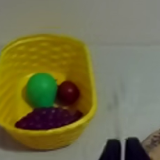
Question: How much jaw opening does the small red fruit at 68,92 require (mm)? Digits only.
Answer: 50

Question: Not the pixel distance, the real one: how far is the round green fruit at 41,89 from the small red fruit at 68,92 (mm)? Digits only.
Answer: 60

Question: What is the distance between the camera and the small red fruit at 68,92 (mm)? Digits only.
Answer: 579

